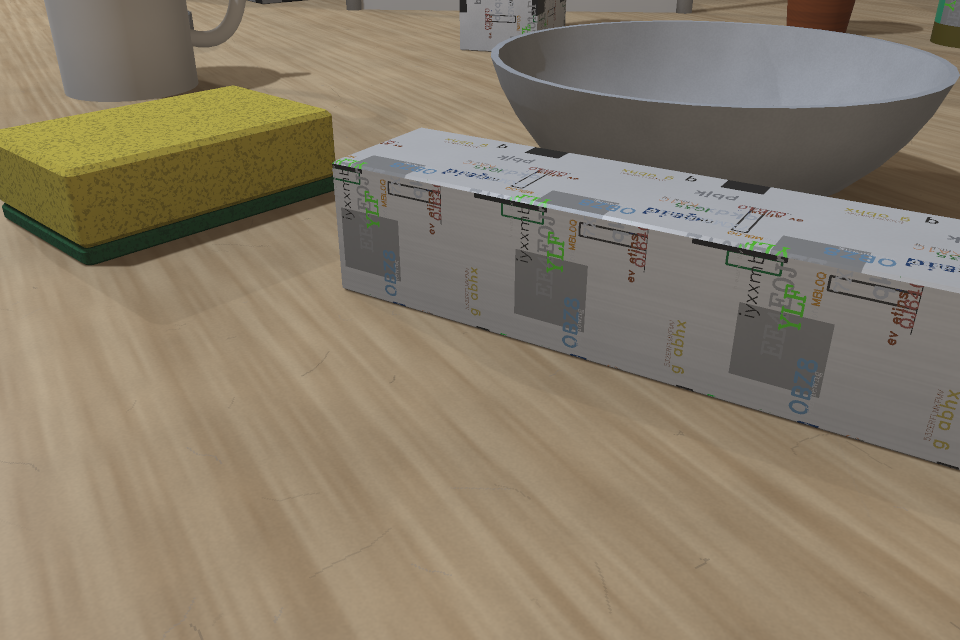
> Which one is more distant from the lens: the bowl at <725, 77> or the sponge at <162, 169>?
bowl
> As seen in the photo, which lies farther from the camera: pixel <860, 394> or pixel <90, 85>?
pixel <90, 85>
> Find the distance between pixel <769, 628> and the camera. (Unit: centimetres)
14.9
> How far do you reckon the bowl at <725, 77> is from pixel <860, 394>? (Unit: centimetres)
25.1
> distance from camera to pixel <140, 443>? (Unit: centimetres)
19.8
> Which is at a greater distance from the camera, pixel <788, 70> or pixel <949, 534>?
pixel <788, 70>
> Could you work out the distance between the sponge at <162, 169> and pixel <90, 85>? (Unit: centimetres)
24.2
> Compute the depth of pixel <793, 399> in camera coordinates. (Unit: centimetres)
20.3
